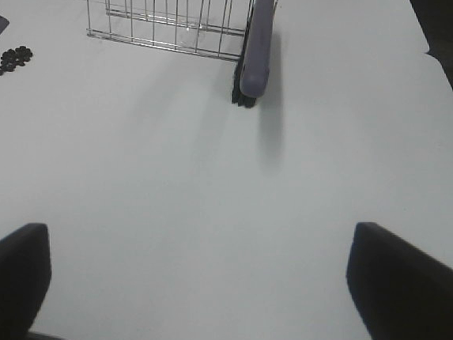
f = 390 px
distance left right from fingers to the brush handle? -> It's 6.5 cm to the right.
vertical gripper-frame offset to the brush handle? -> That's 1.5 cm up, gripper frame.
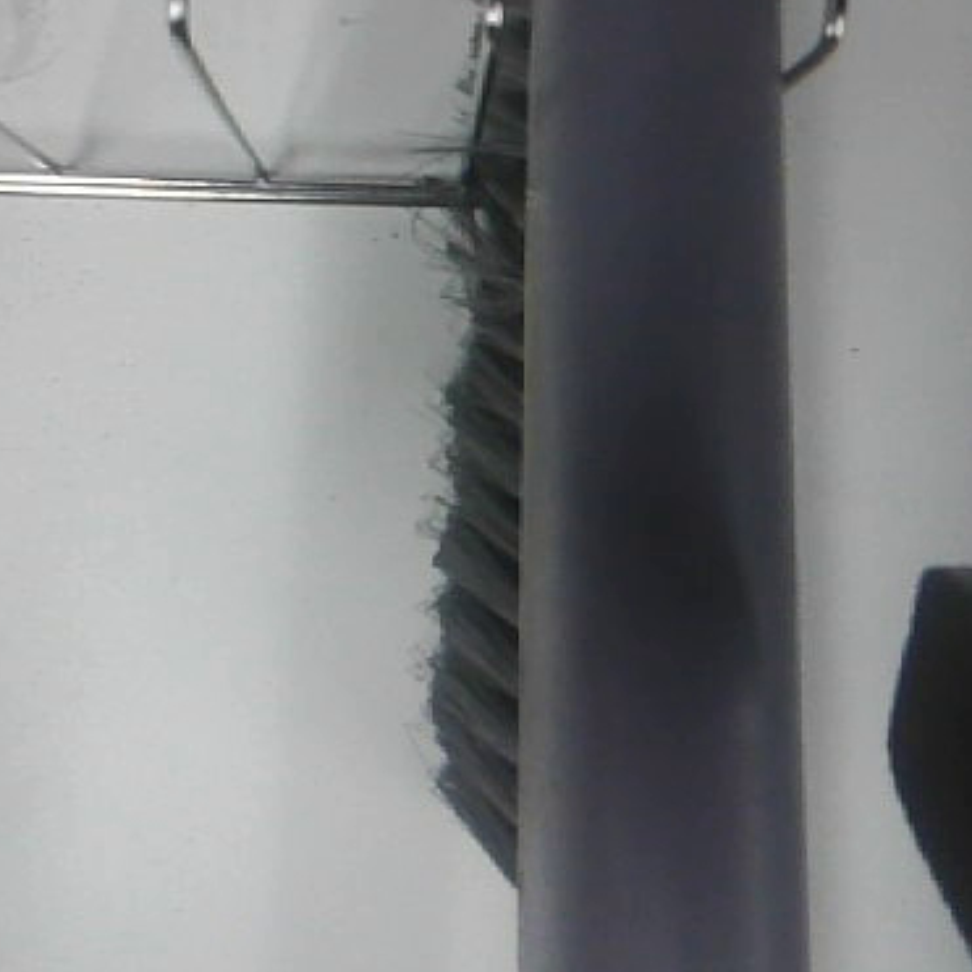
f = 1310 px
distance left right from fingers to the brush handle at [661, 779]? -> It's 2.7 cm to the right.
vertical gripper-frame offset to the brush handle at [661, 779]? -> That's 2.7 cm down, gripper frame.
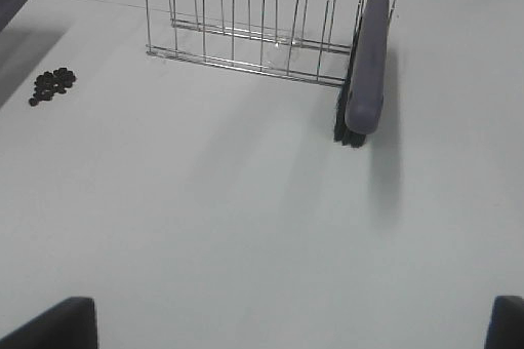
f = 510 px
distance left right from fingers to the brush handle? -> It's 6.3 cm to the right.
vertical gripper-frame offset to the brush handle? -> That's 1.0 cm up, gripper frame.
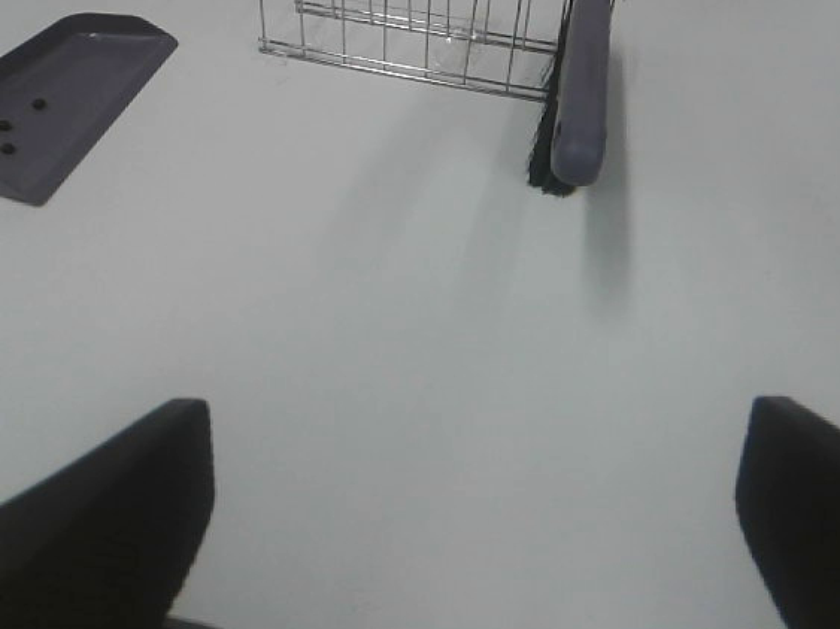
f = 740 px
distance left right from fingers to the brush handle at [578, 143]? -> It's 5.6 cm to the right.
